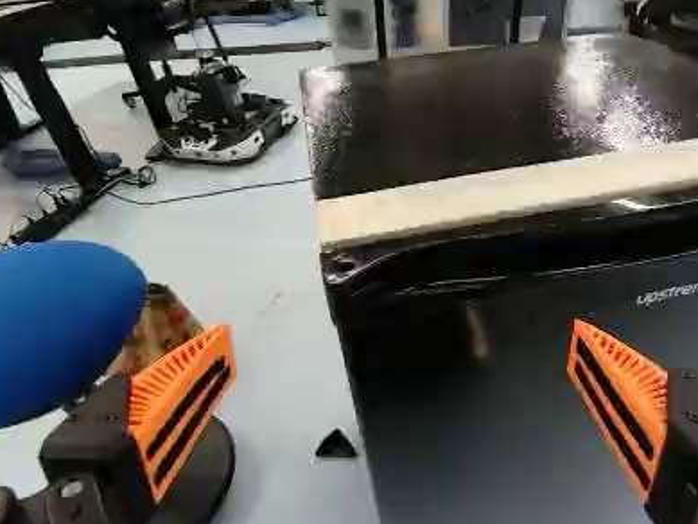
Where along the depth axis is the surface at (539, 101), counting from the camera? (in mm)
373
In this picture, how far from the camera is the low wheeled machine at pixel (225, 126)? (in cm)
214.2
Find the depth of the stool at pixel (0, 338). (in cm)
51.4
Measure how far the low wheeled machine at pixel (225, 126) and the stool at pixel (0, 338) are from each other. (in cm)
180.4
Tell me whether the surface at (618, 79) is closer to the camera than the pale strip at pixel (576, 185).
No.
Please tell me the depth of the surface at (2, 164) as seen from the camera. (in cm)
258.6
